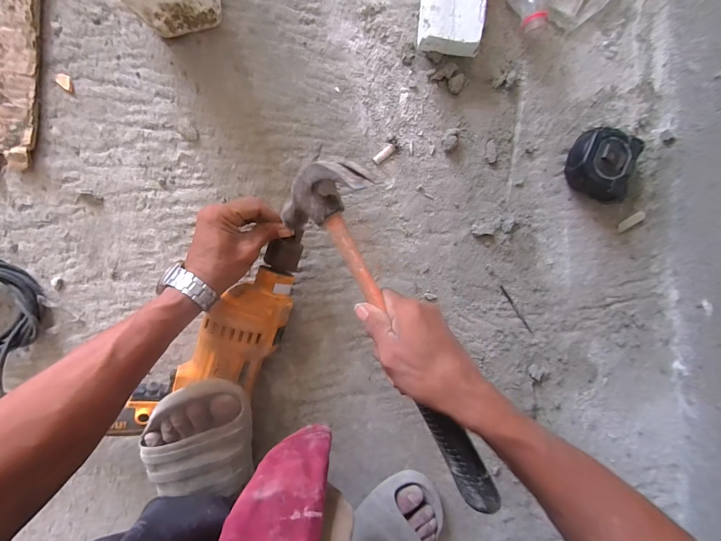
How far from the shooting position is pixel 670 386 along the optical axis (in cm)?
51.0

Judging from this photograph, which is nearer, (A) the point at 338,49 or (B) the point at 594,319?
(A) the point at 338,49

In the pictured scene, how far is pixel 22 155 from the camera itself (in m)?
0.406

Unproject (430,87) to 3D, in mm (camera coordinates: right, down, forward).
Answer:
(92, -239, 454)

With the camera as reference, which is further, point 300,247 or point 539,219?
point 539,219

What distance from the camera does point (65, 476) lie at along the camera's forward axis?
25.3cm

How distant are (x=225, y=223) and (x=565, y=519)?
36.7 centimetres

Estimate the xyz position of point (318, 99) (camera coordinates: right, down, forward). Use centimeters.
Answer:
(-5.3, -22.0, 44.7)

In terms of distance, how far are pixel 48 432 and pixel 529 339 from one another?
0.516m

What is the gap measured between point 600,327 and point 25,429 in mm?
624

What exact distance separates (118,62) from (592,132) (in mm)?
593

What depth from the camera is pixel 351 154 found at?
1.487 ft

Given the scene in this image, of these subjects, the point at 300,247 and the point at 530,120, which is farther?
the point at 530,120

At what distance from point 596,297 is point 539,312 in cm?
8.6

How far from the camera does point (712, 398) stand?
1.539ft

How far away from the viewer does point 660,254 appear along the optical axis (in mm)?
494

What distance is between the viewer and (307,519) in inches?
8.96

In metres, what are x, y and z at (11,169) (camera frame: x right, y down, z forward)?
(-0.414, -0.121, 0.413)

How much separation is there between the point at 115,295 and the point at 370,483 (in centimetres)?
42.0

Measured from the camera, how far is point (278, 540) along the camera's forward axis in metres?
0.207

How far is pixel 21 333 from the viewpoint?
0.408 m
